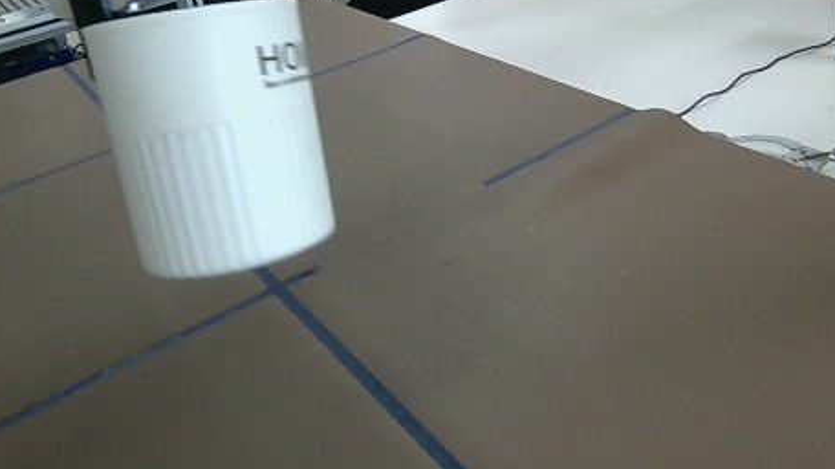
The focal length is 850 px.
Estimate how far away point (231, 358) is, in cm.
60.1
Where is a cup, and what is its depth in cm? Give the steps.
Position in the image: (206, 92)
Opposite edges: (188, 10), (235, 269)
Apparent size = sqrt((235 - 188)^2 + (269 - 10)^2) = 263 px
Actual size: about 10.7 cm
Depth = focal length * actual size / apparent size = 850 * 10.7 / 263 = 34.6 cm
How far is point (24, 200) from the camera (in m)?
0.873
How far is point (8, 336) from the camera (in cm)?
66.2
